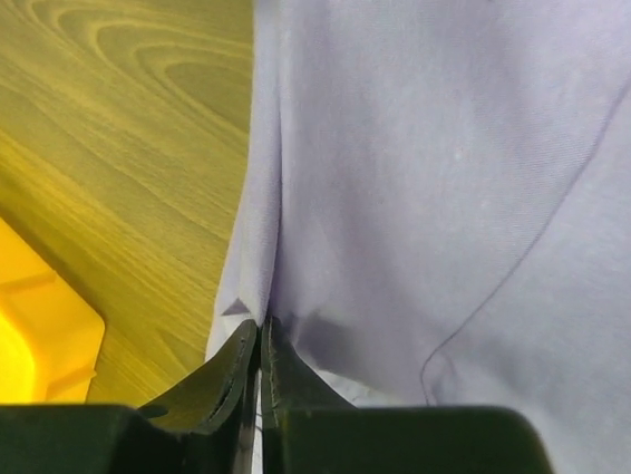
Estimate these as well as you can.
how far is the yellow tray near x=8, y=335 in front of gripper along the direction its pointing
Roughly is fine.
51 millimetres
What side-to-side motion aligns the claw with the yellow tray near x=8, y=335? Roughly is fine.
147 millimetres left
